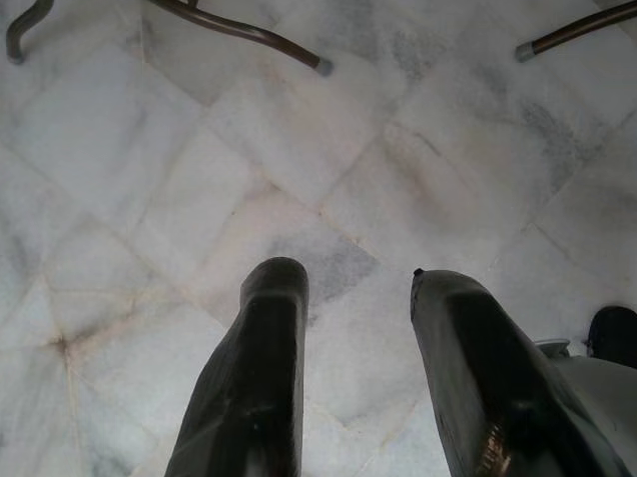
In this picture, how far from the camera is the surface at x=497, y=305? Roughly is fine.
75 millimetres
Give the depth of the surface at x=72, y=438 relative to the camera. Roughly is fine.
737 millimetres
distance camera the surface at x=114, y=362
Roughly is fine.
734 millimetres
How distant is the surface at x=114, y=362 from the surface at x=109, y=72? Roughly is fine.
566 millimetres
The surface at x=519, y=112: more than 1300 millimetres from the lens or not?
no
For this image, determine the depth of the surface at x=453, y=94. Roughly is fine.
678 millimetres
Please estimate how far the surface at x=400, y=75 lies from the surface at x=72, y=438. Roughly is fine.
869 millimetres
